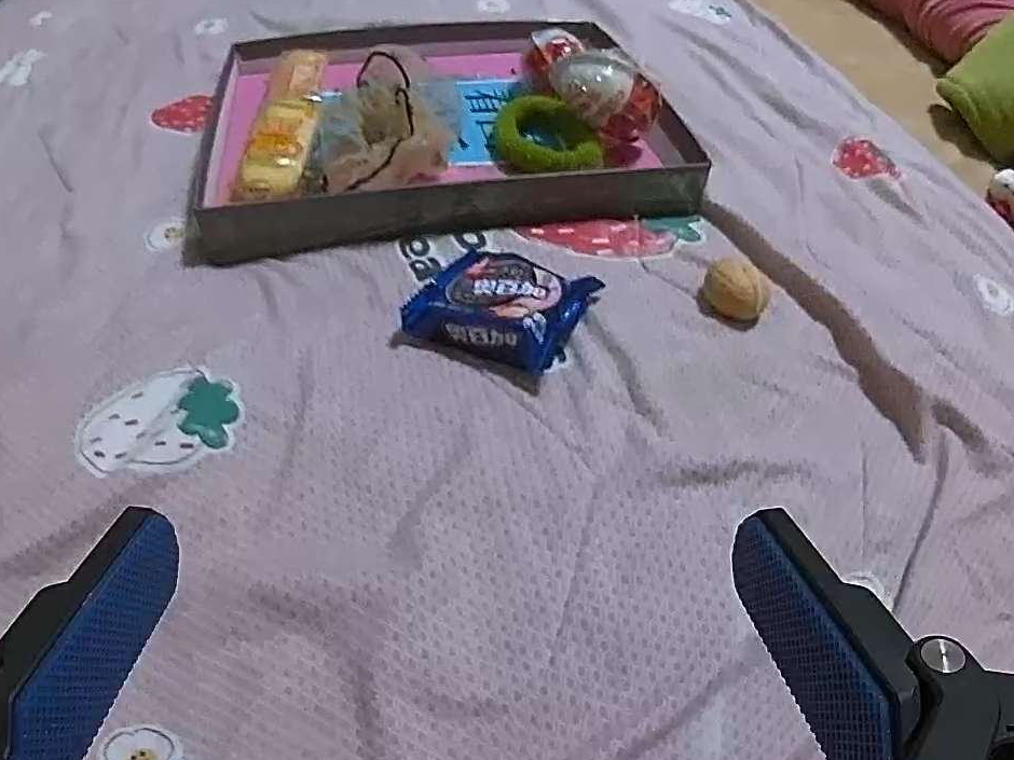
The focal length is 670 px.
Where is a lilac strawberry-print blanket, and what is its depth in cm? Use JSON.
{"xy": [456, 707], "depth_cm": 18.3}
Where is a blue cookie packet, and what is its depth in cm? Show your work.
Pixel: (504, 308)
Opposite edges: (425, 283), (573, 329)
Size in pixels = √((573 - 425)² + (329 - 283)²) = 155 px
Real size ≈ 7.2 cm
Distance from the camera = focal length · real size / size in pixels = 670 · 7.2 / 155 = 31.1 cm
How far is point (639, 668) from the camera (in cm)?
19.0
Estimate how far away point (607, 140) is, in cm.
43.1
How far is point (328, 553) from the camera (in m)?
0.224
